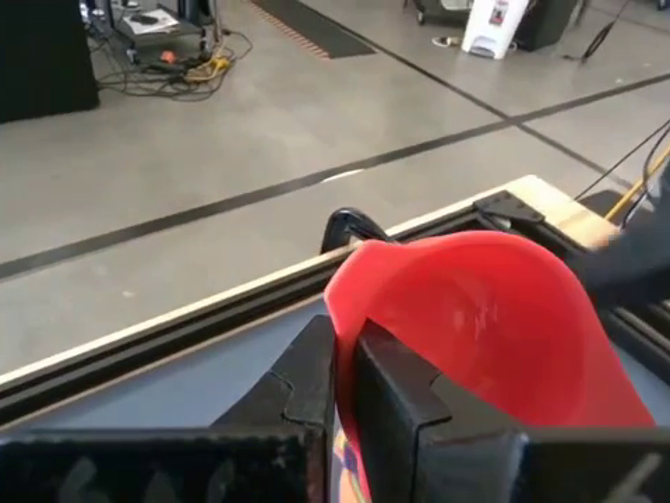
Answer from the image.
(1) Depth estimate for pixel (183,310), please. Report lengths in meters. No need to be exact.
Solution: The camera is separated from pixel (183,310) by 0.4 meters.
(2) which is nearer, pixel (556,169) or pixel (395,83)
Solution: Of pixel (556,169) and pixel (395,83), the shallower in depth is pixel (556,169).
(3) How much distance separates the camera from pixel (168,50) in meters? No need to be exact.
Solution: Pixel (168,50) sits 3.1 meters from the camera.
(4) Estimate the distance between the camera and pixel (511,115). Report lengths in meters. No need to be exact.
Solution: The scene depth at pixel (511,115) is 3.0 meters.
(5) Which one is closer up, pixel (152,69) or pixel (363,273)?
Solution: Weighing pixel (152,69) against pixel (363,273) for camera distance, the nearer is pixel (363,273).
(6) How much distance lies between pixel (395,83) and pixel (556,169), point to point in meters? No need to be exact.
Solution: The 3D distance between pixel (395,83) and pixel (556,169) comes to 1.2 meters.
